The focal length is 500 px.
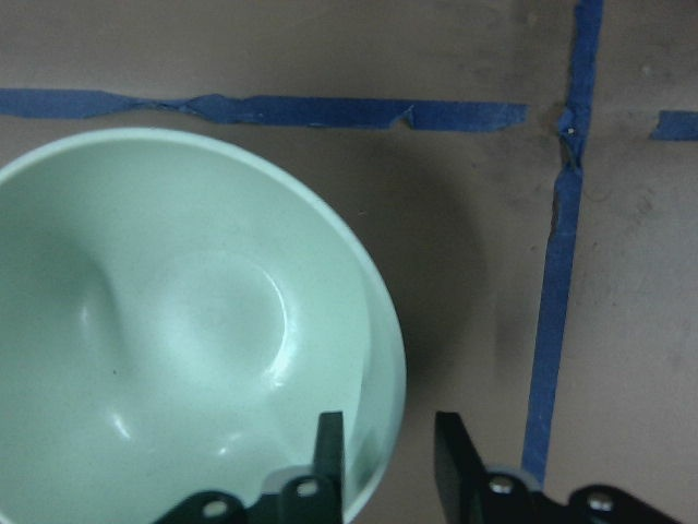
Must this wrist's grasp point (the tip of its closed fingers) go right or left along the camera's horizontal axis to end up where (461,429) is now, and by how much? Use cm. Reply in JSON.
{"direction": "right", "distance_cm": 1.9}

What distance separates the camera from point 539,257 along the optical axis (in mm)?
183

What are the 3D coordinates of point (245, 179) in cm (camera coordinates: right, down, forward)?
(-3.2, -2.3, 14.7)

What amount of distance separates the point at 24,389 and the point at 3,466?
0.023 metres

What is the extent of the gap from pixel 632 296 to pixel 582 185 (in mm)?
46

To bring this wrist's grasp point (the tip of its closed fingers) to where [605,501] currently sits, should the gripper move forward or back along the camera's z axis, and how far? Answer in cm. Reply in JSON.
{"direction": "back", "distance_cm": 5.7}

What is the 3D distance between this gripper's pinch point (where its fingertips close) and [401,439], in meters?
0.042

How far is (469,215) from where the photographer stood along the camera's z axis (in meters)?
0.181

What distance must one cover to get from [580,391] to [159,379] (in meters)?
0.159

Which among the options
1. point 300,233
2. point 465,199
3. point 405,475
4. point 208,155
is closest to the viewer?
point 208,155

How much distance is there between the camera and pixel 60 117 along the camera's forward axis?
17.6 centimetres

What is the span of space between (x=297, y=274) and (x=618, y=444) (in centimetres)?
14.3

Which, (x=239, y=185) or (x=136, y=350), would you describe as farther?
(x=136, y=350)

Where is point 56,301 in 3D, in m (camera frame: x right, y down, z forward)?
(-0.100, 0.014, 0.167)

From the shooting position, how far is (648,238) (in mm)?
181

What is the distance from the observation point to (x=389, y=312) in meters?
0.128

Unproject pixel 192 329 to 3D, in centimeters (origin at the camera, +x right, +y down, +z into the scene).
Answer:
(-5.9, 2.6, 18.3)

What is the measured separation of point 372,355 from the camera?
15.6 cm

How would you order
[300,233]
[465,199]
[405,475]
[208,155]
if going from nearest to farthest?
1. [208,155]
2. [300,233]
3. [465,199]
4. [405,475]

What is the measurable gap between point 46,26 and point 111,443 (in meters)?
0.145

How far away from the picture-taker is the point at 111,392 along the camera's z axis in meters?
0.180

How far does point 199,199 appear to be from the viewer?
159 mm

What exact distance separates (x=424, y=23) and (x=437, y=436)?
13.2 cm

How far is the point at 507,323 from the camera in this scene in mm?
189

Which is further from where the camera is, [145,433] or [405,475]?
[405,475]

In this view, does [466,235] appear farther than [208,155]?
Yes

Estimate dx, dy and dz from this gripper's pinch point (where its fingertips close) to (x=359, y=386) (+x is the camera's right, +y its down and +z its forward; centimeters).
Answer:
(-1.0, -1.8, 0.6)
